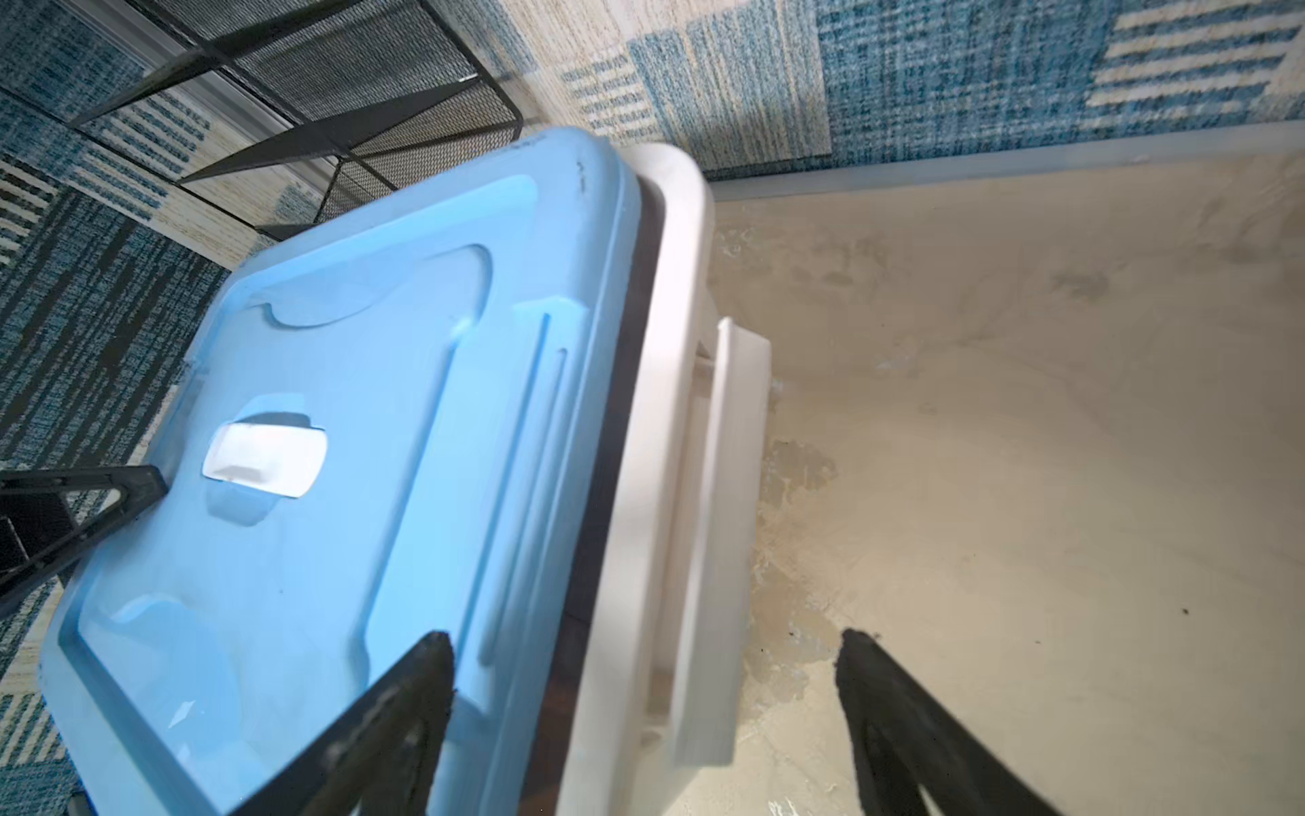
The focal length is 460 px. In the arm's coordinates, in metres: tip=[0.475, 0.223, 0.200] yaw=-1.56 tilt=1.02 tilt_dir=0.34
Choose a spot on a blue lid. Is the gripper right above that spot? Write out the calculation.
Blue lid: at (419, 330)
Where the gripper would land: (799, 654)
Gap right in the picture ≈ -0.083 m
Gap up in the picture ≈ 0.098 m
Picture right, in the arm's axes = (cos(yaw), sin(yaw)) = (cos(-1.56), sin(-1.56)) = (0.011, -1.000)
Picture up, in the arm's axes = (-sin(yaw), cos(yaw)) = (1.000, 0.011)
Move = gap right × picture right + gap up × picture up = -0.083 × (0.011, -1.000) + 0.098 × (1.000, 0.011) = (0.097, 0.084) m
Target = tip + move = (0.475, 0.223) + (0.097, 0.084) = (0.572, 0.307) m
Length of the move = √(0.097² + 0.084²) = 0.128 m
Lined up (within 0.02 m)? 0.128 ≥ 0.02, so no
